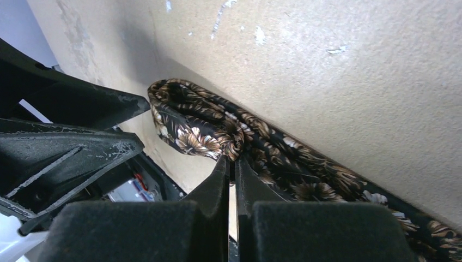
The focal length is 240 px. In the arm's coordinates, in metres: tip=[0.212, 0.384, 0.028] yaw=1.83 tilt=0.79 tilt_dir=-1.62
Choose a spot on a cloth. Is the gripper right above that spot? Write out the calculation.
Cloth: pixel (206, 126)
Where the gripper would land: (249, 147)
Gap right in the picture: about -0.015 m
Gap up in the picture: about 0.023 m
Picture right, in the arm's axes = (cos(yaw), sin(yaw)) = (cos(1.83), sin(1.83)) = (-0.256, 0.967)
Picture up, in the arm's axes = (-sin(yaw), cos(yaw)) = (-0.967, -0.256)
Move = gap right * picture right + gap up * picture up = -0.015 * (-0.256, 0.967) + 0.023 * (-0.967, -0.256) = (-0.018, -0.020) m
Target = tip + move = (0.212, 0.384) + (-0.018, -0.020) = (0.194, 0.364) m
Length of the move = sqrt((-0.018)^2 + (-0.020)^2) = 0.027 m
Lined up (within 0.02 m)? 0.027 >= 0.02, so no
